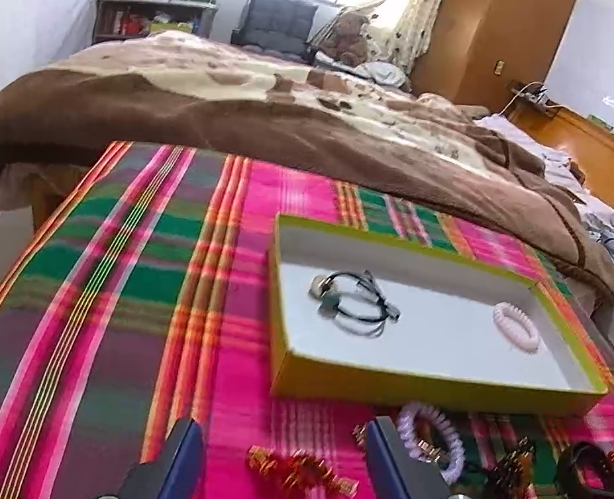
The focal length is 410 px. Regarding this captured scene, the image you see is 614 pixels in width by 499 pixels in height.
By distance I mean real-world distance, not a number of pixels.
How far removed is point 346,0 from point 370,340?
3.03m

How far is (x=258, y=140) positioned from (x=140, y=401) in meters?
0.66

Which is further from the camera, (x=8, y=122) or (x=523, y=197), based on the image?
(x=523, y=197)

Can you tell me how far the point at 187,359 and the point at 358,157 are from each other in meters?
0.69

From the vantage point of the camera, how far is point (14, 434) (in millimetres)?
138

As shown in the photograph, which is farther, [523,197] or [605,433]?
[523,197]

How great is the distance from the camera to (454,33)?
7.354ft

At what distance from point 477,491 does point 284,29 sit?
289.2cm

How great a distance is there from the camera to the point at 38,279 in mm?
221

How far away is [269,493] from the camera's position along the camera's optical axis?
0.16 metres

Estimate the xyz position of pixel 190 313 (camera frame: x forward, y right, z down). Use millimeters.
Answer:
(243, -72, 38)

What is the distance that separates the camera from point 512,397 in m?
0.23

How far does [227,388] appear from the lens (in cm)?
20.4

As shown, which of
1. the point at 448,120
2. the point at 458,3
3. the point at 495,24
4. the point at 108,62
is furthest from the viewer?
the point at 458,3

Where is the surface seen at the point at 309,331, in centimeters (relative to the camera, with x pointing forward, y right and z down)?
(26.1, 0.2, 5.3)

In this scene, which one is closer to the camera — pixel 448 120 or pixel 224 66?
pixel 224 66

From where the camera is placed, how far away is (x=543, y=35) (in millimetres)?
1957

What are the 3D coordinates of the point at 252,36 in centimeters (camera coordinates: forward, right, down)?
(248.7, -34.2, -146.9)

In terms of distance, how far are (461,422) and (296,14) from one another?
2.89 metres

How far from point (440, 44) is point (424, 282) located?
8.713ft

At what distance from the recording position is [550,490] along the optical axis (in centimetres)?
20.1

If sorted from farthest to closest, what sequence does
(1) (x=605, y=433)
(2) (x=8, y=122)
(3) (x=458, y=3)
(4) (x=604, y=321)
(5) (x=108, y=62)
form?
(3) (x=458, y=3) → (4) (x=604, y=321) → (5) (x=108, y=62) → (2) (x=8, y=122) → (1) (x=605, y=433)

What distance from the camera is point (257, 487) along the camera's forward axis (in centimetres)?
16.2
